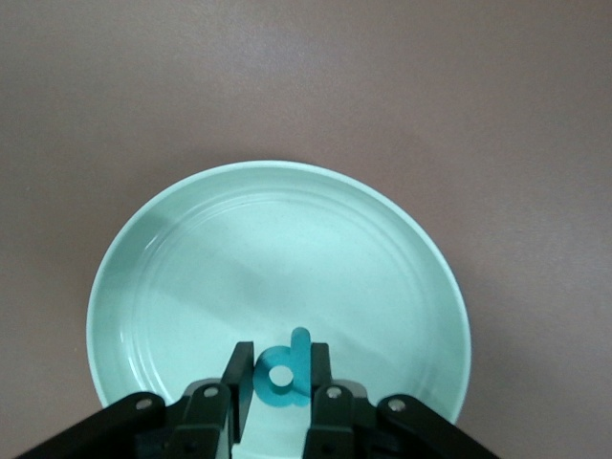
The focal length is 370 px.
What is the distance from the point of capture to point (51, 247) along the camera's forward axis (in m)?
0.220

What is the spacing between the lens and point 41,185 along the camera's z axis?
0.215 m

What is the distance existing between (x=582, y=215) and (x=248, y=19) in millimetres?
203

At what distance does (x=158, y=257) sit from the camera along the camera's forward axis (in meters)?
0.203

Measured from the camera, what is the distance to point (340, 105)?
7.63 inches

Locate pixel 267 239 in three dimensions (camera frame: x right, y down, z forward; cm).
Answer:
(-2.2, 0.5, 20.1)

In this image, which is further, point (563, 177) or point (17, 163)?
point (17, 163)

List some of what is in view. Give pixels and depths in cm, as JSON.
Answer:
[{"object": "green plate", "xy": [278, 258], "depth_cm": 20.2}]

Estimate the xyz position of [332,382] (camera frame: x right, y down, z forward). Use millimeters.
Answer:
(8, 51, 124)

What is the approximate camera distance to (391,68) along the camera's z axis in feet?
0.620

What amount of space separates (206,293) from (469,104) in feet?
0.570

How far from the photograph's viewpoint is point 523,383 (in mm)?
208

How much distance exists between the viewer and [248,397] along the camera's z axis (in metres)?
0.144

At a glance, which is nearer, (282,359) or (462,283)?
(282,359)

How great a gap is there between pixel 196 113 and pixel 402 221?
12.4 centimetres

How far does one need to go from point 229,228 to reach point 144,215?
43mm

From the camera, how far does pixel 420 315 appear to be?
19.5 centimetres

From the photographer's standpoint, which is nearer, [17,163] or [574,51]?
[574,51]
